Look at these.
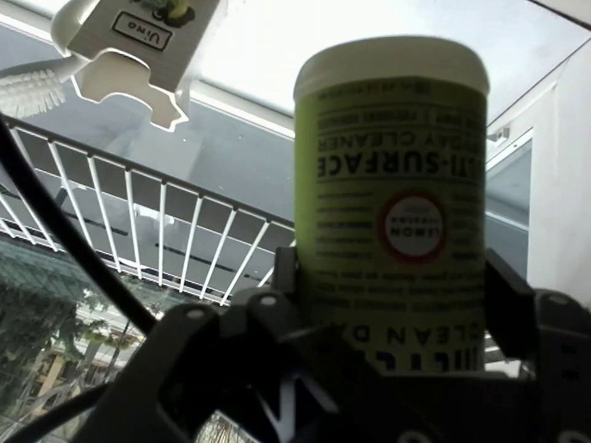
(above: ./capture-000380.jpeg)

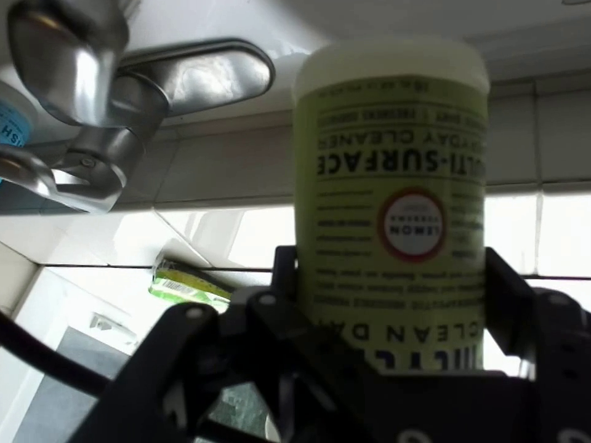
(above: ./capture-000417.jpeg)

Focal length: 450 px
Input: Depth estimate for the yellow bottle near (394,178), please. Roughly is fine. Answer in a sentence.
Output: The z-distance from the camera to the yellow bottle near (394,178) is 13cm.
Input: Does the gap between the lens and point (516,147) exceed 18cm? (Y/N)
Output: Y
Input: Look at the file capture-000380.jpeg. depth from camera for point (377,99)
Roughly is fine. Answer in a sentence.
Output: The distance from the camera to point (377,99) is 13cm.
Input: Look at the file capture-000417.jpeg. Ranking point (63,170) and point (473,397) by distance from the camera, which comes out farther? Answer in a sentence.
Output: Of the two, point (63,170) and point (473,397), the farther is point (63,170).
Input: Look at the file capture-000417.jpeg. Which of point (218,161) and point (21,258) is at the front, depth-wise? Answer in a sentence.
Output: Measured from the camera, the closer of point (218,161) and point (21,258) is point (218,161).
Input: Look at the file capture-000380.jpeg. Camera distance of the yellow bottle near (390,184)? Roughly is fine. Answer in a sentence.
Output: Looking through the camera, the yellow bottle near (390,184) is about 13cm away.
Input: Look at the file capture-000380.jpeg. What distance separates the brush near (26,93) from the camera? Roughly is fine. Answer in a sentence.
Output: The brush near (26,93) is at a depth of 42cm.
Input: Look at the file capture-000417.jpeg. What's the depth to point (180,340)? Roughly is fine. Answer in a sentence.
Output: The range from the camera to point (180,340) is 10cm.
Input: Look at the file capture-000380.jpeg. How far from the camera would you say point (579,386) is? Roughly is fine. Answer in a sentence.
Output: Along the camera's viewing axis, point (579,386) is 8cm out.
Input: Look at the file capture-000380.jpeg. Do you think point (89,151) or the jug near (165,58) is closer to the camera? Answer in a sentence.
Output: Point (89,151) and the jug near (165,58) differ in depth, and the closer of them is point (89,151).
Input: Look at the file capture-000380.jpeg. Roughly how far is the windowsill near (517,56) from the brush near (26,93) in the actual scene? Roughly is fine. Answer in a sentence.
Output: The distance separating the windowsill near (517,56) and the brush near (26,93) is roughly 52cm.
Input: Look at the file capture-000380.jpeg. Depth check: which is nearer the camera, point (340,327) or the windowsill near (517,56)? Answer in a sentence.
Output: Looking at point (340,327) and the windowsill near (517,56), what sits nearer the lens is point (340,327).
